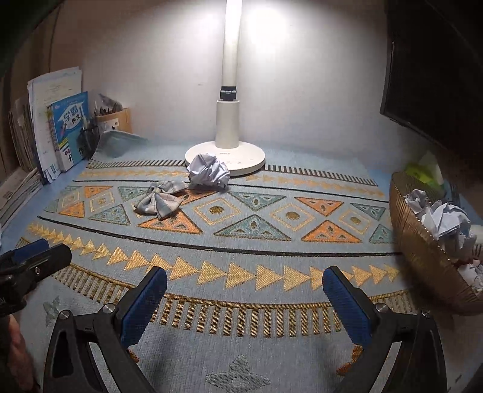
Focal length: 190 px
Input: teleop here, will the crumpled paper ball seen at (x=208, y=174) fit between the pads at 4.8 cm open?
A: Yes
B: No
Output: B
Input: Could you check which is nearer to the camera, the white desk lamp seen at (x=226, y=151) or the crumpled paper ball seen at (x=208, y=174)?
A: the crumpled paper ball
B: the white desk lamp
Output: A
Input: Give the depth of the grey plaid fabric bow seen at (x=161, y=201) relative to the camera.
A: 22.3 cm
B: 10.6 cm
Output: A
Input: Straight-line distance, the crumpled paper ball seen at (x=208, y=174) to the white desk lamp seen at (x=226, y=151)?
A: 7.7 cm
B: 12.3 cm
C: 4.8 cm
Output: B
